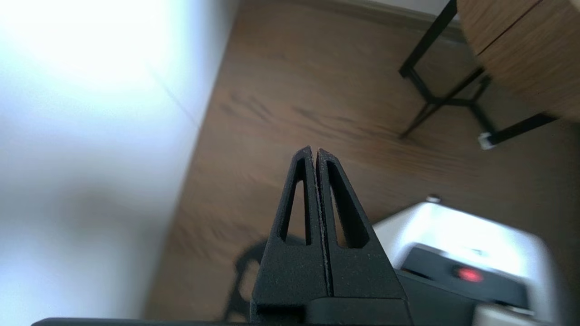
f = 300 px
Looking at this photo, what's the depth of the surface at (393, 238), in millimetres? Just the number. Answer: 625
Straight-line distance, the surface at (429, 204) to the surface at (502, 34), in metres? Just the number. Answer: 0.35
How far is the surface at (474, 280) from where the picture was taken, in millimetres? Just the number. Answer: 593
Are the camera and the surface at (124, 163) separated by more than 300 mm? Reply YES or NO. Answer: YES
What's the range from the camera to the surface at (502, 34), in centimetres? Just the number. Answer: 43
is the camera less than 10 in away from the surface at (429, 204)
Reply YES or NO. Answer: NO
